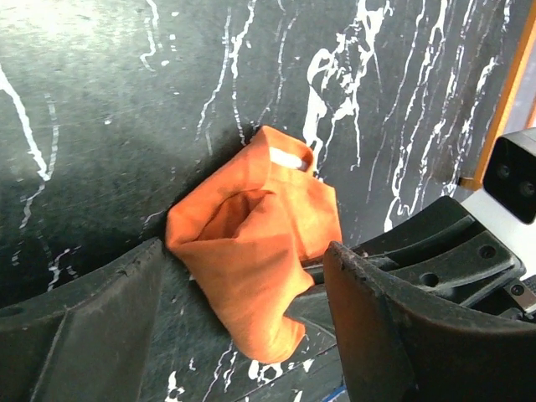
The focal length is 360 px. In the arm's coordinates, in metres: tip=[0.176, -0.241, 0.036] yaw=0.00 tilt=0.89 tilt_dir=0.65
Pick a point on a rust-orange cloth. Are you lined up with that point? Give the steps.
Rust-orange cloth: pixel (253, 224)
Spot straight below the gripper: (242, 247)
Offset right in the picture ≈ 0.007 m
Offset up in the picture ≈ 0.009 m
Picture right, in the arm's axes = (cos(yaw), sin(yaw)) = (cos(0.00), sin(0.00)) = (1.000, 0.000)
Picture up, in the arm's axes = (-sin(yaw), cos(yaw)) = (0.000, 1.000)
Move = offset right * picture right + offset up * picture up = 0.007 * (1.000, 0.000) + 0.009 * (0.000, 1.000) = (0.007, 0.009) m
Goal = tip + move = (0.176, -0.241) + (0.007, 0.009) = (0.183, -0.232) m
Distance to move = sqrt(0.007^2 + 0.009^2) = 0.011 m
Lined up (within 0.02 m)? 0.011 < 0.02, so yes
